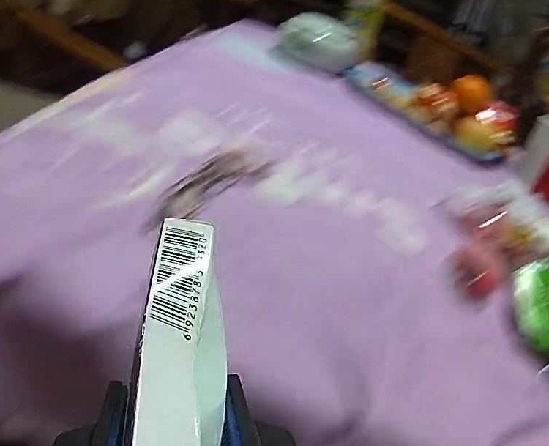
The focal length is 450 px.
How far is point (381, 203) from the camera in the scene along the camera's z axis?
413 mm

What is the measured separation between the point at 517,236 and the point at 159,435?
410mm

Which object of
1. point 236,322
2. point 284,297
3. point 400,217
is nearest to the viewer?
point 236,322

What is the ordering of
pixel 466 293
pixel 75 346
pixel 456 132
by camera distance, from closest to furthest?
pixel 75 346, pixel 466 293, pixel 456 132

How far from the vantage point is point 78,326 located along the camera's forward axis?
17.2 centimetres

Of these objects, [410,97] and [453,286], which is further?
[410,97]

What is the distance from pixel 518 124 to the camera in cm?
81.2

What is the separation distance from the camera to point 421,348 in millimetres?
261

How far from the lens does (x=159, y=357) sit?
0.311ft

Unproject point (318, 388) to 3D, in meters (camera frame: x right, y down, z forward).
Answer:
(0.022, 0.073, 0.194)

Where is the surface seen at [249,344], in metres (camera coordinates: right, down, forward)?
(-0.011, 0.055, 0.199)

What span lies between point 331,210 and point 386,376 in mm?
165

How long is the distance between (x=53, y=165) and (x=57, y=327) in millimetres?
127

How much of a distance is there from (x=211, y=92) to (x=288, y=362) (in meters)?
0.353

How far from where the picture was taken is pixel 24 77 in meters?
0.966

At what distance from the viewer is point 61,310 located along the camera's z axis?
173mm

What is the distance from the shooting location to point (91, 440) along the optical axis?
0.260 ft

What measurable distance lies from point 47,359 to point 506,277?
40.7 centimetres

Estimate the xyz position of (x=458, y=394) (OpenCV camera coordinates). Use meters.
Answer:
(0.112, 0.094, 0.235)

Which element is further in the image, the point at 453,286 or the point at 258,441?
the point at 453,286

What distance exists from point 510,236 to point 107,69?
859mm

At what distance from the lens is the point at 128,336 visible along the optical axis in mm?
176

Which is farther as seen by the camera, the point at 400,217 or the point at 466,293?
the point at 400,217
